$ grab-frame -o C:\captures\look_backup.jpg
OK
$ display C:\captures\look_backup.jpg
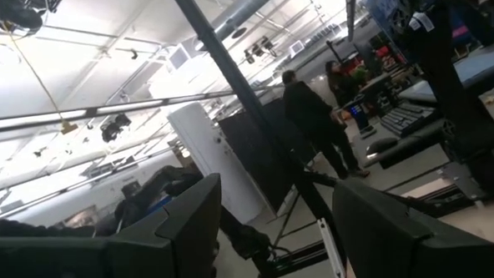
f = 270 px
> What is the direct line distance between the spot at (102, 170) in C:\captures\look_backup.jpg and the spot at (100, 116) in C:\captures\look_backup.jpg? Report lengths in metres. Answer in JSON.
{"value_m": 2.21}
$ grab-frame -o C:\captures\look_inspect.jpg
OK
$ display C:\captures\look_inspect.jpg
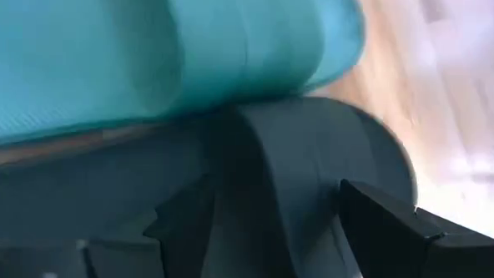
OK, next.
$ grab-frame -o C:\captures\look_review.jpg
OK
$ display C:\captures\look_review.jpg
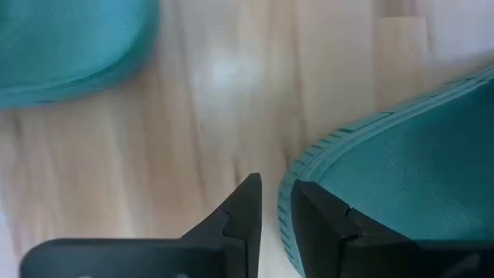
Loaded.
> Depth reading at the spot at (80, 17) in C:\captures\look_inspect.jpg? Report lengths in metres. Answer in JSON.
{"value_m": 0.11}
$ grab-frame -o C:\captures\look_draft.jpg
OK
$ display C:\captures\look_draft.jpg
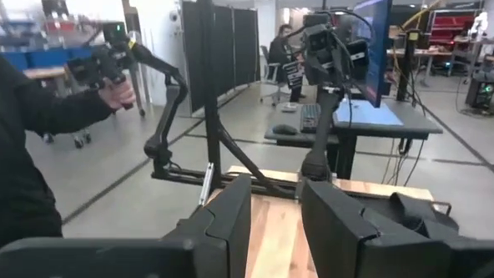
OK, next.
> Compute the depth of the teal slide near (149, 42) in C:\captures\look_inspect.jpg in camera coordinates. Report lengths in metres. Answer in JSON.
{"value_m": 0.11}
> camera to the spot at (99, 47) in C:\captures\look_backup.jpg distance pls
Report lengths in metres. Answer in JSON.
{"value_m": 3.22}
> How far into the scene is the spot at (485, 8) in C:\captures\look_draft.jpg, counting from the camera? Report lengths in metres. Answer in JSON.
{"value_m": 4.78}
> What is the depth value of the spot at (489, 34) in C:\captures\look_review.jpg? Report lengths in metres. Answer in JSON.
{"value_m": 0.16}
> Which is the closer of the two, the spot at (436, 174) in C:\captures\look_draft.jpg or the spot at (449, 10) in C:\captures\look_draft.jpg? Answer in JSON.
{"value": "spot at (436, 174) in C:\\captures\\look_draft.jpg"}
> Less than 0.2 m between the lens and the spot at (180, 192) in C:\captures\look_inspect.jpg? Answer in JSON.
{"value": true}
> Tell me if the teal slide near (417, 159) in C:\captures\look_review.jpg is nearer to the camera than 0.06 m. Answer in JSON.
{"value": false}
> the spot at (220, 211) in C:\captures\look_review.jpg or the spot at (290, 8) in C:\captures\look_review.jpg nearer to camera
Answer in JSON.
{"value": "spot at (220, 211) in C:\\captures\\look_review.jpg"}
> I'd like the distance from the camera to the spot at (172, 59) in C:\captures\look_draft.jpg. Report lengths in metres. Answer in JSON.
{"value_m": 4.76}
